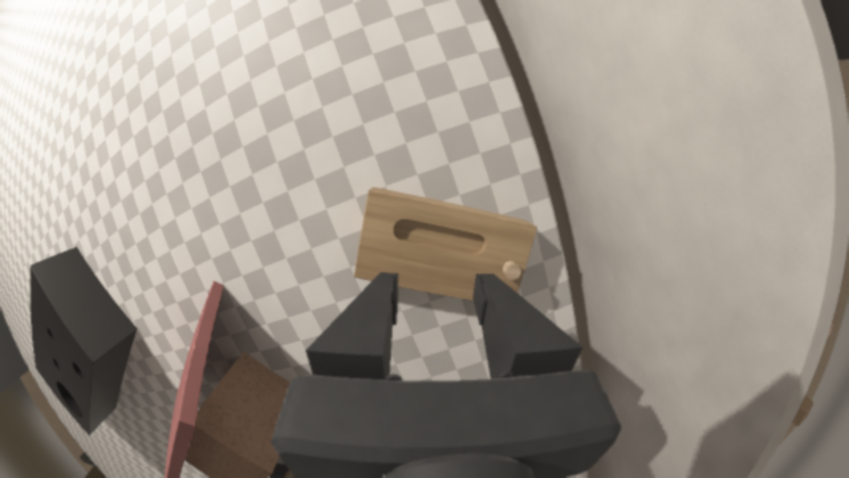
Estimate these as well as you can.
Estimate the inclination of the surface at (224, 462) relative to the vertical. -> 90°.
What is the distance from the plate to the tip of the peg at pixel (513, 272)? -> 0.3 inches.
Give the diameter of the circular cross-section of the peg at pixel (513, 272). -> 0.4 inches.
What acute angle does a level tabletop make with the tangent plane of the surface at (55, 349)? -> 0°.
